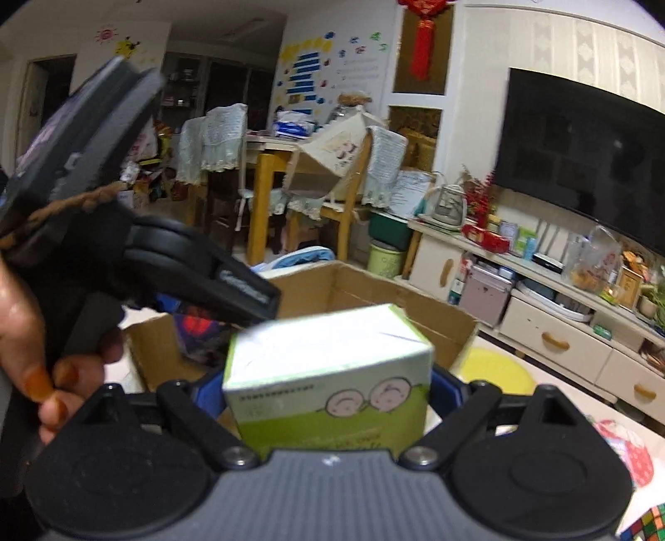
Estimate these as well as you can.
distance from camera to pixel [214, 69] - 2.93m
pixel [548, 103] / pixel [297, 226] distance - 1.58m
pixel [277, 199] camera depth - 1.65m
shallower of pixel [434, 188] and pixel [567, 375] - Pixel [567, 375]
